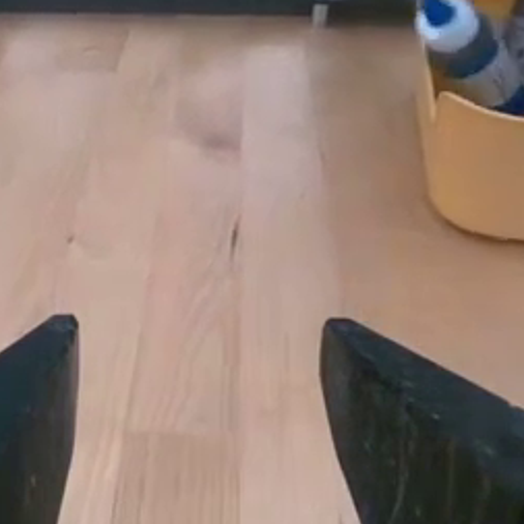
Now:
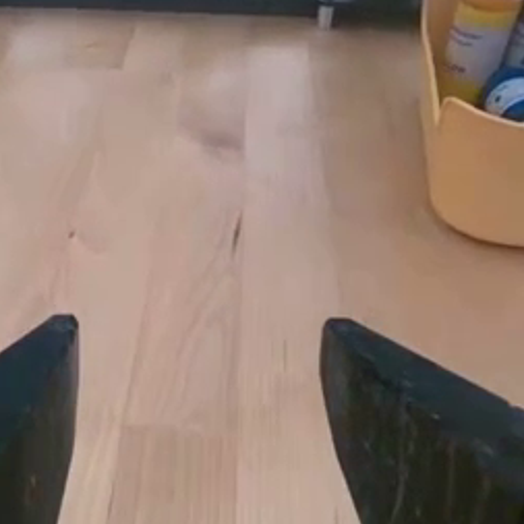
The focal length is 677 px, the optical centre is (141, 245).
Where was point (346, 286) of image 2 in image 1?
[346, 286]
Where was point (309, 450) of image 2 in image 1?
[312, 450]
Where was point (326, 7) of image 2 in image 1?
[320, 5]
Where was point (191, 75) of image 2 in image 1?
[187, 77]
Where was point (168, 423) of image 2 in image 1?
[170, 426]
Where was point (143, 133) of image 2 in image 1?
[140, 136]
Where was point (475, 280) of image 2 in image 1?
[475, 275]
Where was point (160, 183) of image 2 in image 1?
[158, 185]
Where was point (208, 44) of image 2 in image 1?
[203, 45]
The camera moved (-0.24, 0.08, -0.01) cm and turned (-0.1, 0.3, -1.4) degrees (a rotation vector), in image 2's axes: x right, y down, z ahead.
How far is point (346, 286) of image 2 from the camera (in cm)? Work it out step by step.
Same point in image 1: (346, 286)
Lens distortion: small
Corrected for the turn = (346, 286) rotated by (0.1, -0.3, 1.4) degrees = (341, 290)
Disparity in x = 341 - 346 = -5 px, too small to triangulate
Depth by eye ≈ 32.7 cm
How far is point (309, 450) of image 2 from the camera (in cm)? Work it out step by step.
Same point in image 1: (312, 450)
Lens distortion: small
Corrected for the turn = (312, 450) rotated by (0.1, -0.3, 1.4) degrees = (303, 453)
Disparity in x = 303 - 309 = -6 px, too small to triangulate
Depth by eye ≈ 26.1 cm
